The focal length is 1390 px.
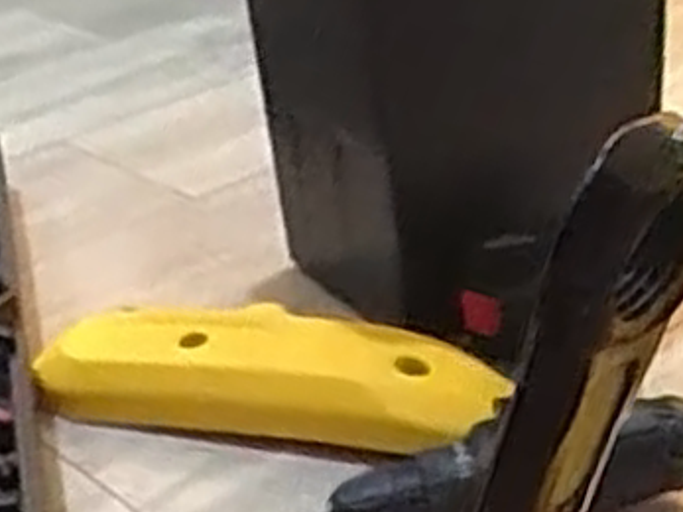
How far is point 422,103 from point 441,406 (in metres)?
0.241

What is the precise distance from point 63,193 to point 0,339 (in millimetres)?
331

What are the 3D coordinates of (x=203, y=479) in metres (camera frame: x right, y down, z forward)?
(-0.074, 0.120, 0.740)

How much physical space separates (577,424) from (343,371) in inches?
24.68

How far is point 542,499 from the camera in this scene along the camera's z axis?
0.422ft

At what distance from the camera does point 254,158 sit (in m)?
1.111

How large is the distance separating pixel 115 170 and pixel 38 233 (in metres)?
0.114

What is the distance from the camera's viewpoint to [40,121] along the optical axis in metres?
1.282

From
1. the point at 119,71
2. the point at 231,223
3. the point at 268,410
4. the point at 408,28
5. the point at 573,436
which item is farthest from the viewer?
the point at 119,71

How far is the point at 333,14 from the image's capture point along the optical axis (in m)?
0.874

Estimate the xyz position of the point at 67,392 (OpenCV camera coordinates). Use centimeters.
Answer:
(-15.9, 8.0, 81.1)

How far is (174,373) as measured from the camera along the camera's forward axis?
0.790 meters

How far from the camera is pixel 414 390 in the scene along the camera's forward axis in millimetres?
735

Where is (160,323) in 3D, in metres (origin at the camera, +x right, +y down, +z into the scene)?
(-0.107, 0.041, 0.827)

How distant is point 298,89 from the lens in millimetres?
948

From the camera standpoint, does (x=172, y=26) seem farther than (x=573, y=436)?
Yes

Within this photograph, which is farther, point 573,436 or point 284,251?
point 284,251

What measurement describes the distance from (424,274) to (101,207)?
272 millimetres

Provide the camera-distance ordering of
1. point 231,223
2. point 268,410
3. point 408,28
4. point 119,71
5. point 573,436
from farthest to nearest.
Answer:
1. point 119,71
2. point 231,223
3. point 408,28
4. point 268,410
5. point 573,436

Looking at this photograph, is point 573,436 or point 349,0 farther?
point 349,0

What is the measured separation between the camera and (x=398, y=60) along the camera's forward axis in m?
0.870

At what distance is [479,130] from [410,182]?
0.253 feet

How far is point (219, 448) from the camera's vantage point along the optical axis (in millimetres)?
771
